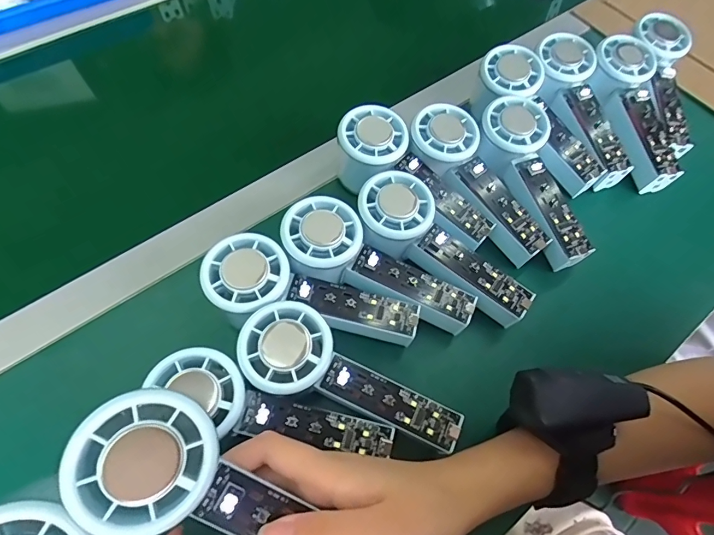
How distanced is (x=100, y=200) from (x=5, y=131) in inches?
8.09

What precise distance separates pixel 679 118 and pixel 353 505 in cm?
44.1

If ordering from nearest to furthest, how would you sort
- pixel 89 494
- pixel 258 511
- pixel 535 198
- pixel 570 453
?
1. pixel 89 494
2. pixel 258 511
3. pixel 570 453
4. pixel 535 198

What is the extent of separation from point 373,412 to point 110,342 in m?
0.40

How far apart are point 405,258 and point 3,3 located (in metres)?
0.53

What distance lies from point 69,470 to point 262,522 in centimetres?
8.5

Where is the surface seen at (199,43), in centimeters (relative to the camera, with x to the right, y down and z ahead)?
(-32.0, -45.9, 88.0)

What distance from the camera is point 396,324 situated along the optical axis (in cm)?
29.8

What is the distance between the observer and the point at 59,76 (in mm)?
603

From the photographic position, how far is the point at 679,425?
252 millimetres

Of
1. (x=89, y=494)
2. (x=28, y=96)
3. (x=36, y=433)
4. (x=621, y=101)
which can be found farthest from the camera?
(x=28, y=96)

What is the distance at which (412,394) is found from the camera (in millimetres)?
278

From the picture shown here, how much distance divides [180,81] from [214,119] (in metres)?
0.10

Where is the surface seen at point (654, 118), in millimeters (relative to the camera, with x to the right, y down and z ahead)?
(276, -138, 379)

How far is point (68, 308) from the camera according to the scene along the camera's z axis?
50.7 centimetres

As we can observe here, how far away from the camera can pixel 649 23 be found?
1.336ft

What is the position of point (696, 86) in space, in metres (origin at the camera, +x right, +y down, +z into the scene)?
(0.441, -0.235, 0.529)

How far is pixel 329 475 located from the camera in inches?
8.59

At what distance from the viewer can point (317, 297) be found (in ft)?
0.99

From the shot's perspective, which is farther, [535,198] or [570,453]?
[535,198]

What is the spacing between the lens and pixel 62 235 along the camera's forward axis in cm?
99.3

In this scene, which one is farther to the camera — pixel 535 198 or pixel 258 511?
pixel 535 198
